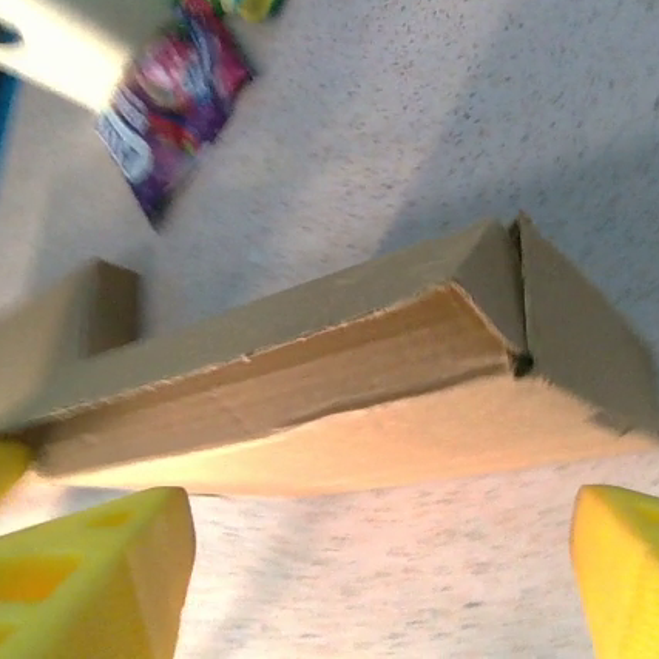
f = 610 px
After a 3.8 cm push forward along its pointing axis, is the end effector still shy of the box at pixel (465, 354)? Yes.
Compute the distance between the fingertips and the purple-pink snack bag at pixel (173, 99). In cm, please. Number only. 44.0
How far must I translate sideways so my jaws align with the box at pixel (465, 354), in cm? 2.0 to the right
